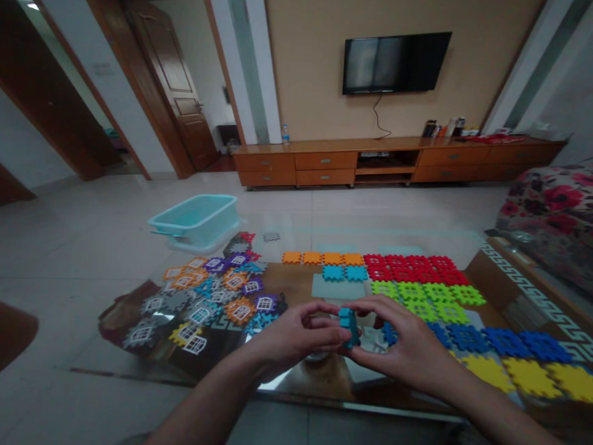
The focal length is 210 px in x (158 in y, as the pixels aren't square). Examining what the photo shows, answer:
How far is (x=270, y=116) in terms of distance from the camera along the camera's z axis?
5.863 feet

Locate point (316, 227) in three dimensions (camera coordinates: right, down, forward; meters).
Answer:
(0.182, 0.058, 1.954)

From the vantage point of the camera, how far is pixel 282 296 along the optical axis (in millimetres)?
856

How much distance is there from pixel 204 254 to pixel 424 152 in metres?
1.846

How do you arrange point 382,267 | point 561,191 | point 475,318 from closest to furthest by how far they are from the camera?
point 382,267 → point 475,318 → point 561,191

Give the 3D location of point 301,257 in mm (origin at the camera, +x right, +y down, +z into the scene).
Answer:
(15, 130, 613)

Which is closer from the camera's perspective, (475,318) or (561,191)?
(475,318)

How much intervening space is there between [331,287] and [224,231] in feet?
1.364

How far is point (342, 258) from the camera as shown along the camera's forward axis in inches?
23.39

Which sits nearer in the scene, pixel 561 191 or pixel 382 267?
pixel 382 267

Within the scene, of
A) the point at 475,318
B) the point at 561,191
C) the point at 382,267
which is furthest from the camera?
the point at 561,191

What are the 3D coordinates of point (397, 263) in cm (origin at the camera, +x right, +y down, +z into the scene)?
(26.5, 14.2, 56.6)

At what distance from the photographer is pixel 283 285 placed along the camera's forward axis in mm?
870

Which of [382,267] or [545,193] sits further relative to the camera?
[545,193]

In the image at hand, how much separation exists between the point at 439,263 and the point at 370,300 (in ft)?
1.221

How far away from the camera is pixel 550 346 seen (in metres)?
0.371

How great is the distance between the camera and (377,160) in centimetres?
190.6

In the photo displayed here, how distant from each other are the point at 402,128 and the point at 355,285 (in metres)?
2.047

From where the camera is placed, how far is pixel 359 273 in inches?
21.51

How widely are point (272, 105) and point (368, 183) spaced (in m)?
1.206

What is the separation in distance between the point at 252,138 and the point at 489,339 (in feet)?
7.196

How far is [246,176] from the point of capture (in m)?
1.927

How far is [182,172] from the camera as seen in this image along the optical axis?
256.5cm
